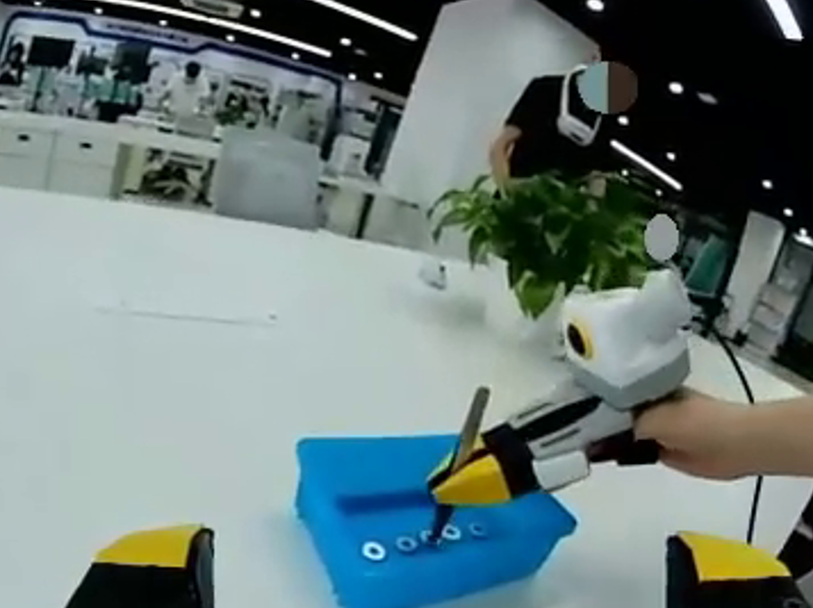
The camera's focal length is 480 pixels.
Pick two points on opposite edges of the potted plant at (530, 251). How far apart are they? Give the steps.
Real span ≈ 32.0 cm
Edges: (467, 251), (645, 251)
Span in pixels = 645 − 467 = 178 px
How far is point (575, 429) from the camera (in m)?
0.28
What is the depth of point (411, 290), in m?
0.93
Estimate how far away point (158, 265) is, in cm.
61.8
